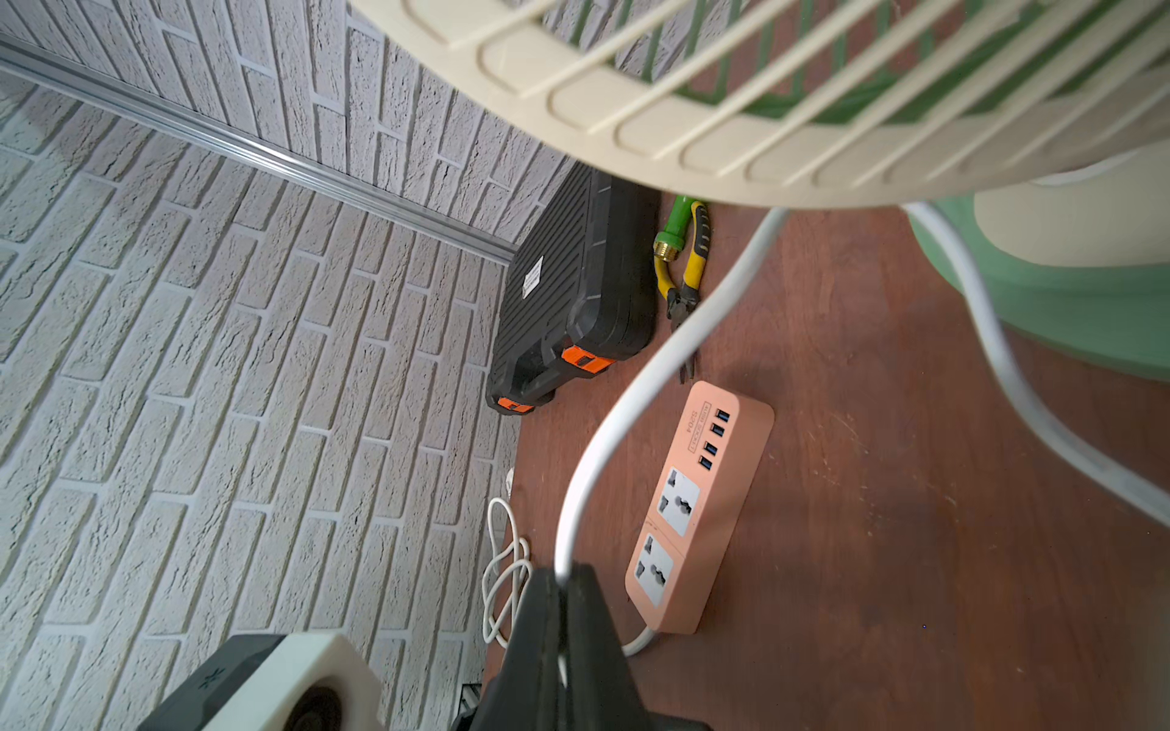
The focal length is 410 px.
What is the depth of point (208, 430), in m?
0.562
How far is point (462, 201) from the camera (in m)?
0.788
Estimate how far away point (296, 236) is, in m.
0.695
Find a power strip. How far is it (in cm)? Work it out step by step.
Pixel: (696, 507)
Edge pixels: (651, 629), (736, 394)
Apparent span = sqrt((736 - 651)**2 + (629 - 394)**2) = 250 px
Physical span ~ 15.8 cm
Distance from the camera = focal length * physical span / apparent span = 410 * 15.8 / 250 = 25.9 cm
